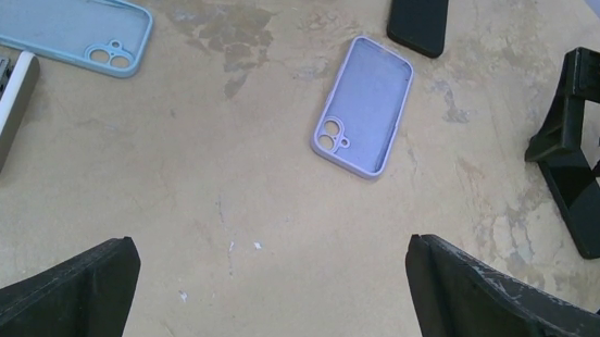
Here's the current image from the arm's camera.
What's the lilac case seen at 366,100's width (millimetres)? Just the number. 77
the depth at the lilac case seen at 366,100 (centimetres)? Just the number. 47.7
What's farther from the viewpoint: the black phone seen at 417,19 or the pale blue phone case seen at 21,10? black phone
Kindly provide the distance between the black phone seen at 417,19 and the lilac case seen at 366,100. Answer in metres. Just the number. 0.140
